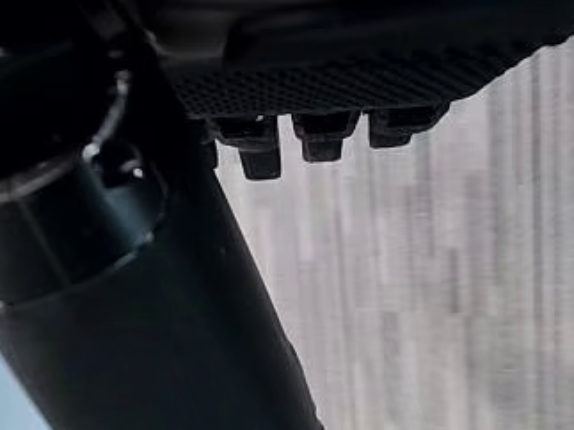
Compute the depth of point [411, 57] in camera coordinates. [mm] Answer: 77 millimetres
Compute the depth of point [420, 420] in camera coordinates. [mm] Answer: 731 millimetres
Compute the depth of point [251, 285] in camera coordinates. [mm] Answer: 82 millimetres
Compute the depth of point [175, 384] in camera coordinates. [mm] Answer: 73 millimetres
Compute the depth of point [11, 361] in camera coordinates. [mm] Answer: 72 millimetres
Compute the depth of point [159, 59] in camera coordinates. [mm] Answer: 70 millimetres
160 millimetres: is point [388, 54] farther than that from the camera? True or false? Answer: false
